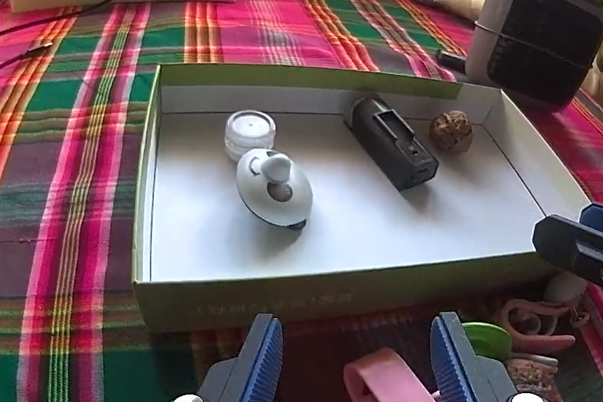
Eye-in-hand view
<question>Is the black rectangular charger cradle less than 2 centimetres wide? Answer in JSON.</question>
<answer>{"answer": false}</answer>
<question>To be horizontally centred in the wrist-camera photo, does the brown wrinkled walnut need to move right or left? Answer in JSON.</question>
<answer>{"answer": "left"}</answer>
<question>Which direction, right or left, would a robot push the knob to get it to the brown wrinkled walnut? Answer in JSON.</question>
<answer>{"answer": "right"}</answer>
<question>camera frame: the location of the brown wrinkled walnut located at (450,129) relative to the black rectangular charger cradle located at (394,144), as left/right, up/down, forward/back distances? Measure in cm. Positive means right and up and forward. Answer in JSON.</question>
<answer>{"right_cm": 3.9, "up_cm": 1.5, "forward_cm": 2.4}</answer>
